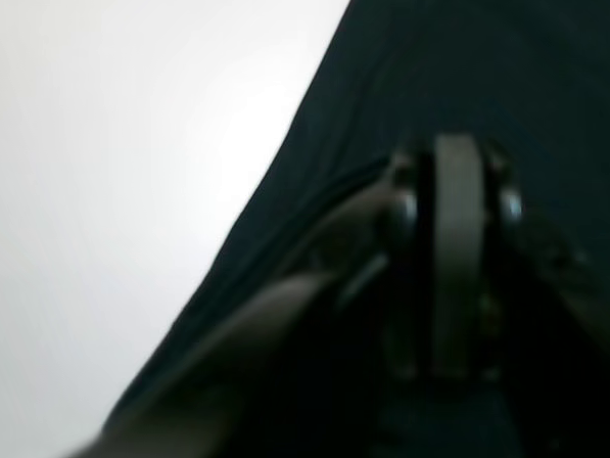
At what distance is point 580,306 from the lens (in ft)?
0.231

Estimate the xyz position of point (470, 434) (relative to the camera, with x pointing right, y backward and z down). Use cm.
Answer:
(5.9, -19.4, 7.4)

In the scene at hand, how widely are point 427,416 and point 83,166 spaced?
0.463 ft

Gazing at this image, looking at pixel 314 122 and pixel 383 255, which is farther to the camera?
pixel 314 122

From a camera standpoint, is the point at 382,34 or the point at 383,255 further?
the point at 382,34

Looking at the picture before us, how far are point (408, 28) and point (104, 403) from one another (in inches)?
6.88

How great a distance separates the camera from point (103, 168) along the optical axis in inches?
7.79

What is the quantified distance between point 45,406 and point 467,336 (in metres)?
0.130

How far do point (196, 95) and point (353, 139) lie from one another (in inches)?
2.24

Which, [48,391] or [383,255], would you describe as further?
[48,391]

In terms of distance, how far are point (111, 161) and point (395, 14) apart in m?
0.124

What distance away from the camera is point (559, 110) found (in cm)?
23.2

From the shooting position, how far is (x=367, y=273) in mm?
87

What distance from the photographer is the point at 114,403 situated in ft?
0.591

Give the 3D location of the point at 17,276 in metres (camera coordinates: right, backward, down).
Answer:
(-0.081, -0.186, 0.013)

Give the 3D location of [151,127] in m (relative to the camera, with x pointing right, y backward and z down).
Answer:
(-0.049, -0.204, -0.035)

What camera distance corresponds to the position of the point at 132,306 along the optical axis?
188 millimetres

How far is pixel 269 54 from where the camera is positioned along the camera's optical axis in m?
0.218

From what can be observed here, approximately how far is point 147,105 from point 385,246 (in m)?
0.138

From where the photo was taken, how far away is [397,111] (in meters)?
0.219

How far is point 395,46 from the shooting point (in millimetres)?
226
